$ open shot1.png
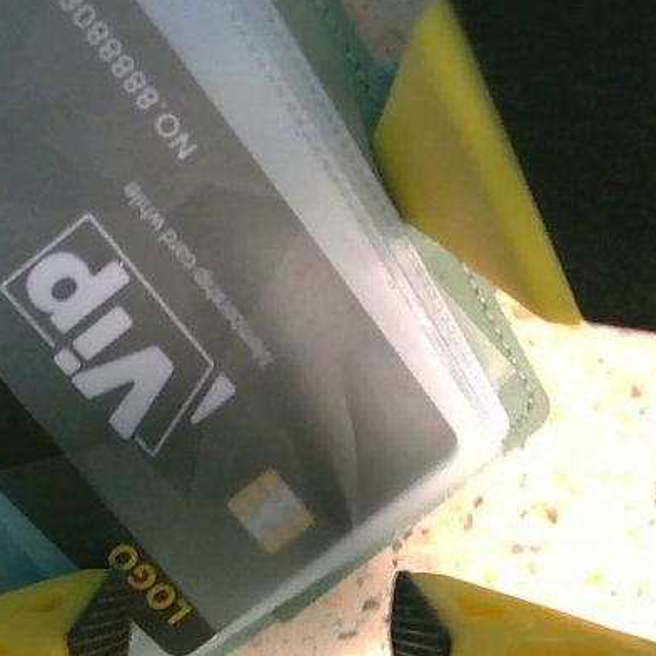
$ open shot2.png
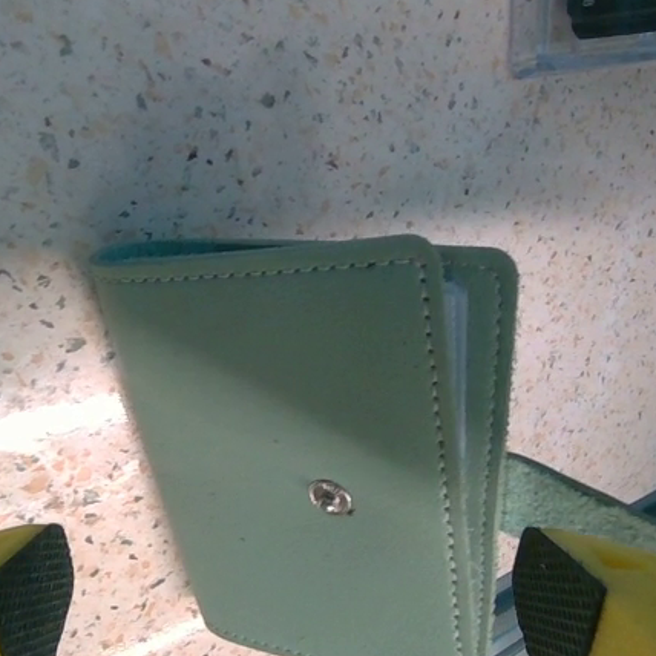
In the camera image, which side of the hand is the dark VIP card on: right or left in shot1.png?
left

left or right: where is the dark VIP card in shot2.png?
right

